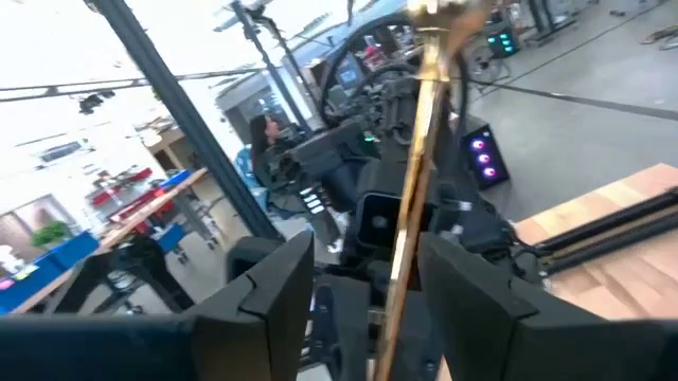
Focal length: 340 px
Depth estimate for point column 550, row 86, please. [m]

3.849 meters

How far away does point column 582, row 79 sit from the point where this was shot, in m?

3.553 meters

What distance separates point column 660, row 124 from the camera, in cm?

226.0 centimeters

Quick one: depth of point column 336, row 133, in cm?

26.0 centimeters

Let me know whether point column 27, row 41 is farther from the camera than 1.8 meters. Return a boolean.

True

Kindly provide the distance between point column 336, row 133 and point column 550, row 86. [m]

4.464 meters

